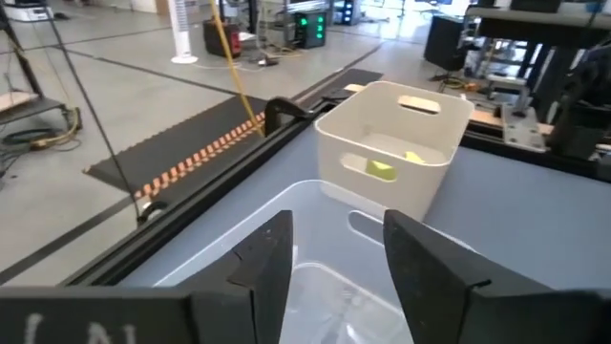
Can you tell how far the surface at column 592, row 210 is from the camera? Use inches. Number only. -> 13.8
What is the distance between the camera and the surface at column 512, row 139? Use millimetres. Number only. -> 445
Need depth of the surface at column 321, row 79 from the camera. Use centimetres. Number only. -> 320.4
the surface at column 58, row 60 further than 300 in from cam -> Nope.
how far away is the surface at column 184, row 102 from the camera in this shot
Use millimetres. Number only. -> 2603
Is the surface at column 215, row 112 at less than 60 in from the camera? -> Nope.
